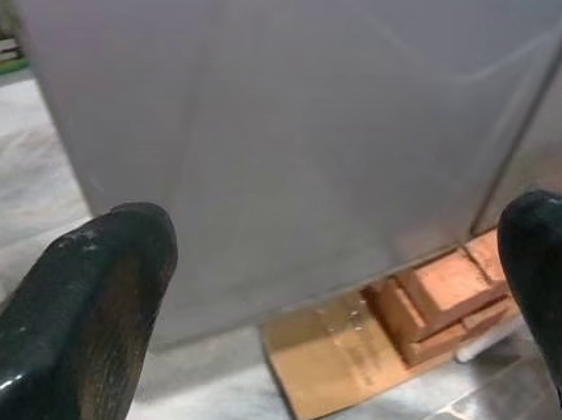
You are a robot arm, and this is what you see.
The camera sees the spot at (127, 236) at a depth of 8.0 cm.
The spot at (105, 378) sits 7.0 cm from the camera.
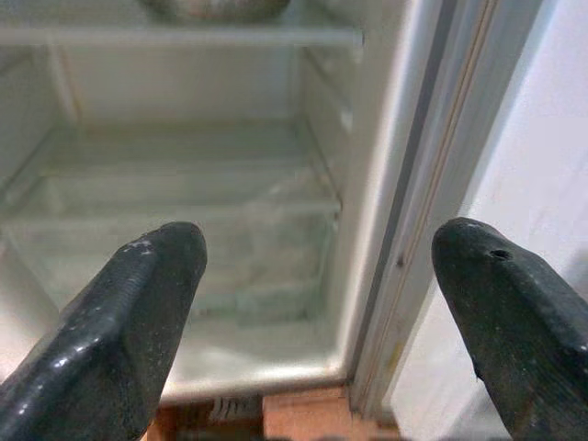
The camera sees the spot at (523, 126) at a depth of 20.1 cm.
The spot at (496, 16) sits 20.6 cm from the camera.
